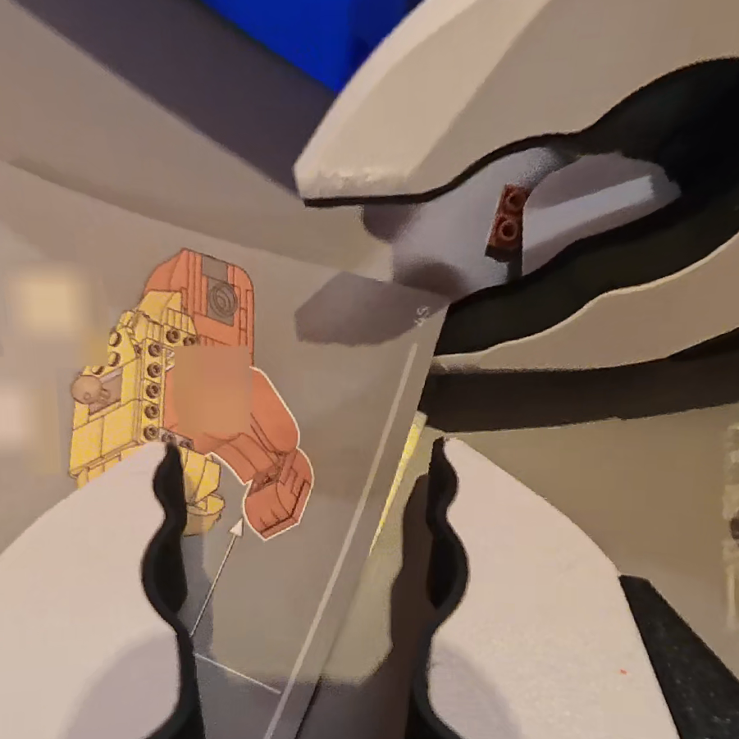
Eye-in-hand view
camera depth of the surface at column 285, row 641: 140 mm
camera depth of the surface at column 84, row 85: 190 mm
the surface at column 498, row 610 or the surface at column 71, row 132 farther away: The surface at column 71, row 132
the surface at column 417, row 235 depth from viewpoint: 181 mm
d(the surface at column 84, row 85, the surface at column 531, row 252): 126 mm
